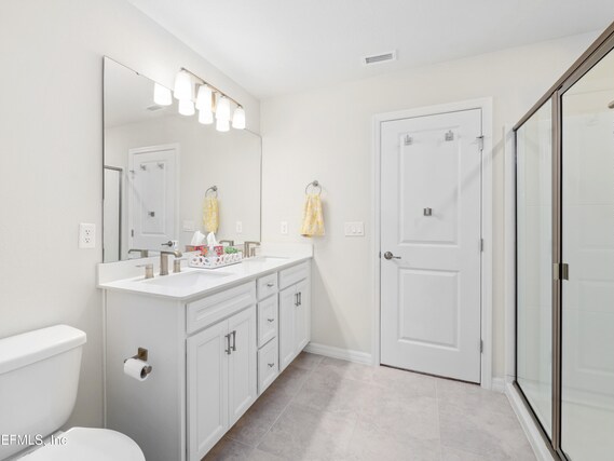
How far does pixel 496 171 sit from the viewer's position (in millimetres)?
2208

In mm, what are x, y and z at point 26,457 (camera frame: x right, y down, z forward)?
(-884, 713, 926)

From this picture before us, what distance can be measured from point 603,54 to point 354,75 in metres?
1.64

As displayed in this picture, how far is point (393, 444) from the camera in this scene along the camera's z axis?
1664 millimetres

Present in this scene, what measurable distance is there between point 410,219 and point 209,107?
67.0 inches

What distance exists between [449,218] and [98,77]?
92.0 inches

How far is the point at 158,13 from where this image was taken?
67.7 inches

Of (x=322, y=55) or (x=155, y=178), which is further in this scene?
(x=322, y=55)

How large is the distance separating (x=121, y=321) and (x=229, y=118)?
1.65m

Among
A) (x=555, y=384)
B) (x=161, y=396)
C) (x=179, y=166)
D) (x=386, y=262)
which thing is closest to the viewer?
(x=161, y=396)

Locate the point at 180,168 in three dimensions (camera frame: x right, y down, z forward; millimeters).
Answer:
(-840, -407, 1998)

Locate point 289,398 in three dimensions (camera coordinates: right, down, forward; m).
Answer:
(-0.12, 1.12, 2.04)

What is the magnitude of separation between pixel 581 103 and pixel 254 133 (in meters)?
2.22

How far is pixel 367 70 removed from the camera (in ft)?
7.98

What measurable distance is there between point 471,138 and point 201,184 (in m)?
1.96

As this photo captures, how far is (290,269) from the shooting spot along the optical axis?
2.31 metres

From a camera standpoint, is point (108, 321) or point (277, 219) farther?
point (277, 219)

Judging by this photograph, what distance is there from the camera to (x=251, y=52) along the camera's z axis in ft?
7.07

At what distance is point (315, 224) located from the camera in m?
2.59

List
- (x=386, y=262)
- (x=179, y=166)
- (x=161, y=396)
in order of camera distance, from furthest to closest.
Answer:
1. (x=386, y=262)
2. (x=179, y=166)
3. (x=161, y=396)

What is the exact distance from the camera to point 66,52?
134 centimetres

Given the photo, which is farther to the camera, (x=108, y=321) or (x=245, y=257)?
(x=245, y=257)

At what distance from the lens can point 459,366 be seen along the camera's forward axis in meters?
2.31
